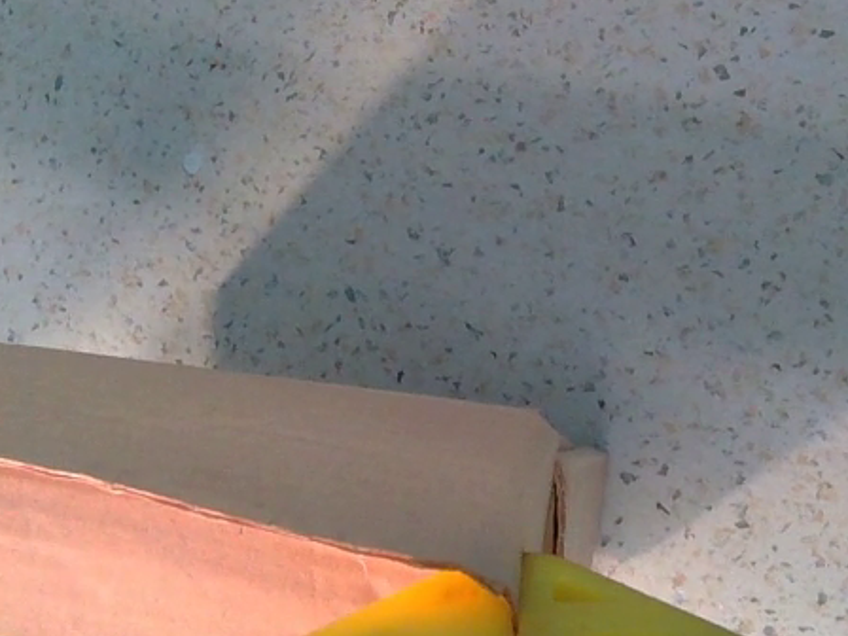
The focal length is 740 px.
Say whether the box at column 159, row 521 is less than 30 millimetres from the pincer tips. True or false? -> False.
